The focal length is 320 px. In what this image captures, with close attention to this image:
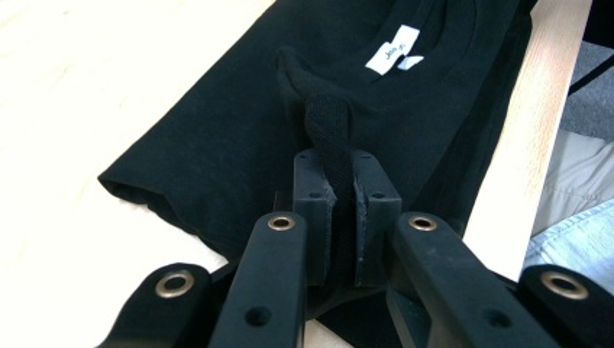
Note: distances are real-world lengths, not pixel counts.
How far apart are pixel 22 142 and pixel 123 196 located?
0.10m

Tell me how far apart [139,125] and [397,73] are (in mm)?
187

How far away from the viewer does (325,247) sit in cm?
8.7

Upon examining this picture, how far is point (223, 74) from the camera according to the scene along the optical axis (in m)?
0.23

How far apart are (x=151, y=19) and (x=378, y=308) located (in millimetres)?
299

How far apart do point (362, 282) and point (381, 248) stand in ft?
0.04

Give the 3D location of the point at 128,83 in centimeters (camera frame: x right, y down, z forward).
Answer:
(-14.2, -7.2, 24.7)

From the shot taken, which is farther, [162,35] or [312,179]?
[162,35]

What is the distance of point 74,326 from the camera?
0.16 m

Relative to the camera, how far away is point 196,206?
0.613 feet

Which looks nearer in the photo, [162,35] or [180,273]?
[180,273]

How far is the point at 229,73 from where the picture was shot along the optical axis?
23.3 centimetres

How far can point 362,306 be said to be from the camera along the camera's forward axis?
15.9 cm

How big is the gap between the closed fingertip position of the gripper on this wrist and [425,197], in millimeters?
89

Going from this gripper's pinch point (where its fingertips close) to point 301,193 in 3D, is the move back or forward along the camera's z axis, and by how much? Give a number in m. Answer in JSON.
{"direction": "back", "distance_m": 0.027}

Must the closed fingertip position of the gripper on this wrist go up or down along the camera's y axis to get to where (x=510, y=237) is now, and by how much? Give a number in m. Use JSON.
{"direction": "down", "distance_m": 0.029}

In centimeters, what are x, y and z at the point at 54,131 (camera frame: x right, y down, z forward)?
(-18.3, -3.1, 22.6)

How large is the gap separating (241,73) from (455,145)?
15.7 centimetres

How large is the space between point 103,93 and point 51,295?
0.487ft

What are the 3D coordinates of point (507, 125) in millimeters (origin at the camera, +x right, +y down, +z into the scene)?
(141, -34, 219)

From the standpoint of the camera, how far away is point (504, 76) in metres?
0.23

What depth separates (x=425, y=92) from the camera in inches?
8.01

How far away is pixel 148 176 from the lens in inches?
7.68

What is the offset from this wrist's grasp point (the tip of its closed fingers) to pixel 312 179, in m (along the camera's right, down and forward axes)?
(-0.008, -0.006, -0.019)

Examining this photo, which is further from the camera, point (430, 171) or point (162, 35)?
point (162, 35)

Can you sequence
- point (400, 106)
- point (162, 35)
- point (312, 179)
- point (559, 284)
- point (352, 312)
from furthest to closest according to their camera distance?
point (162, 35), point (400, 106), point (352, 312), point (312, 179), point (559, 284)

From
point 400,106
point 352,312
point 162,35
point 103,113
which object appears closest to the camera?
point 352,312
